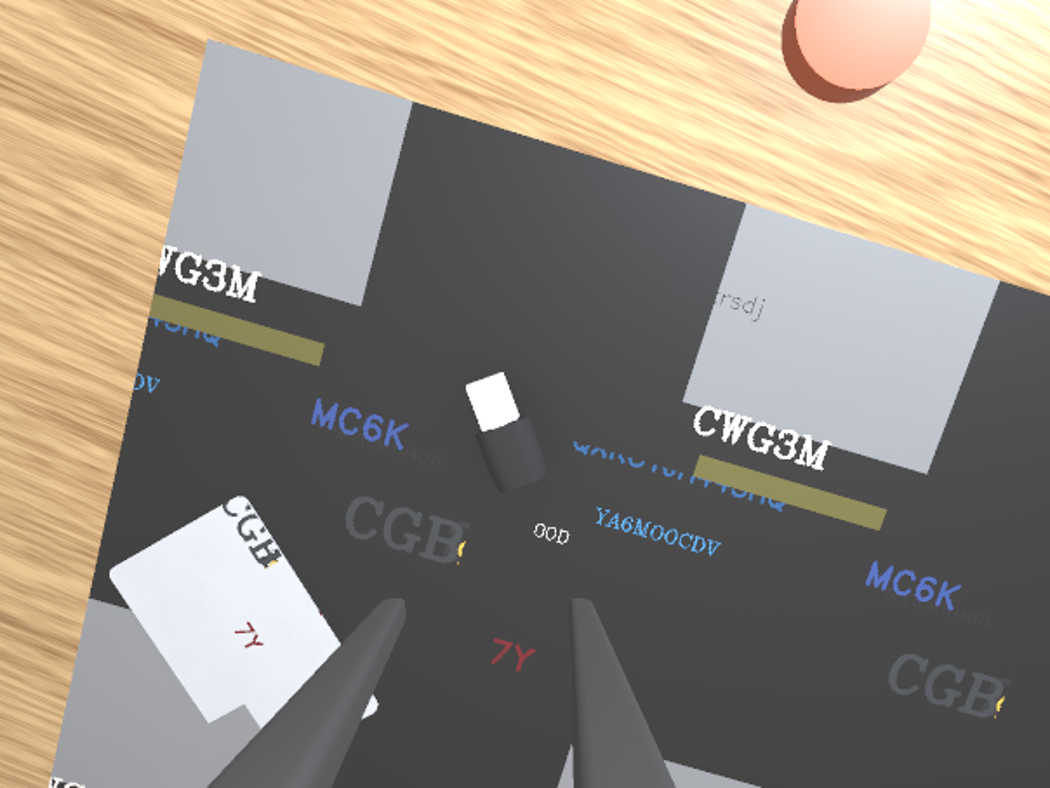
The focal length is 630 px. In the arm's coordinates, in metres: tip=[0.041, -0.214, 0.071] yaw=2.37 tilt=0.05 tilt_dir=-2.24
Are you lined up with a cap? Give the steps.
Cap: pixel (854, 35)
Spot straight below the gripper: (519, 487)
Gap right in the picture: about 0.097 m
Gap up in the picture: about 0.132 m
Picture right, in the arm's axes = (cos(yaw), sin(yaw)) = (cos(2.37), sin(2.37)) = (-0.717, 0.697)
Picture up, in the arm's axes = (-sin(yaw), cos(yaw)) = (-0.697, -0.717)
Move = gap right * picture right + gap up * picture up = 0.097 * (-0.717, 0.697) + 0.132 * (-0.697, -0.717) = (-0.162, -0.027) m
Target = tip + move = (0.041, -0.214) + (-0.162, -0.027) = (-0.121, -0.241) m
Distance to move = sqrt((-0.162)^2 + (-0.027)^2) = 0.164 m
Lined up (within 0.02 m)? 0.164 >= 0.02, so no
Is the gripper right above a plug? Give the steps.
Plug: pixel (505, 435)
Spot straight below the gripper: (519, 487)
Gap right in the picture: about -0.003 m
Gap up in the picture: about 0.020 m
Picture right, in the arm's axes = (cos(yaw), sin(yaw)) = (cos(2.37), sin(2.37)) = (-0.717, 0.697)
Picture up, in the arm's axes = (-sin(yaw), cos(yaw)) = (-0.697, -0.717)
Move = gap right * picture right + gap up * picture up = -0.003 * (-0.717, 0.697) + 0.020 * (-0.697, -0.717) = (-0.012, -0.016) m
Target = tip + move = (0.041, -0.214) + (-0.012, -0.016) = (0.029, -0.230) m
Distance to move = sqrt((-0.012)^2 + (-0.016)^2) = 0.02000 m
Lined up (within 0.02 m)? 0.02000 >= 0.02, so no
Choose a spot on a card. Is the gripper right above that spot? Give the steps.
Card: pixel (228, 618)
Spot straight below the gripper: (519, 487)
Gap right in the picture: about -0.097 m
Gap up in the picture: about -0.044 m
Picture right, in the arm's axes = (cos(yaw), sin(yaw)) = (cos(2.37), sin(2.37)) = (-0.717, 0.697)
Picture up, in the arm's axes = (-sin(yaw), cos(yaw)) = (-0.697, -0.717)
Move = gap right * picture right + gap up * picture up = -0.097 * (-0.717, 0.697) + (-0.044) * (-0.697, -0.717) = (0.100, -0.036) m
Target = tip + move = (0.041, -0.214) + (0.100, -0.036) = (0.141, -0.250) m
Distance to move = sqrt(0.100^2 + (-0.036)^2) = 0.106 m
Lined up (within 0.02 m)? 0.106 >= 0.02, so no
